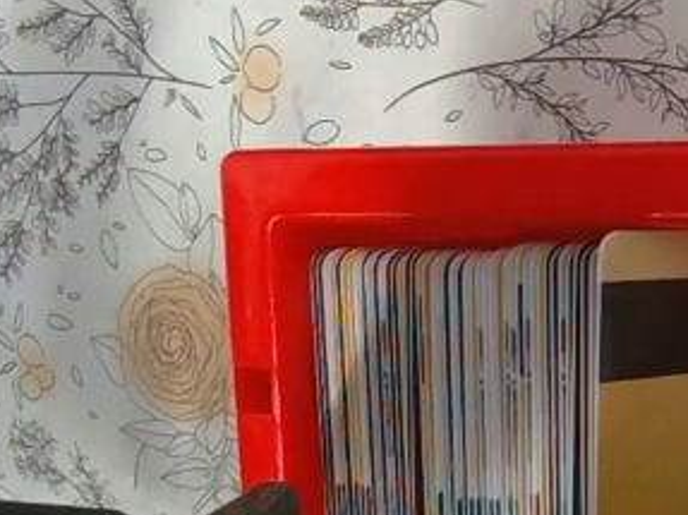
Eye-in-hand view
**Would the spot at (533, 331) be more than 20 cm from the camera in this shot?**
no

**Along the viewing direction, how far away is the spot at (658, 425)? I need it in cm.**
around 12.9 cm

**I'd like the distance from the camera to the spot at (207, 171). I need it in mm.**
around 262 mm

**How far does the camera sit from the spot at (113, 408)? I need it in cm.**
around 28.5 cm

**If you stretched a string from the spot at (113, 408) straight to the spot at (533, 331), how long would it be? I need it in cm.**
around 17.4 cm

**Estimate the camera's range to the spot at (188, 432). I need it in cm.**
around 27.2 cm

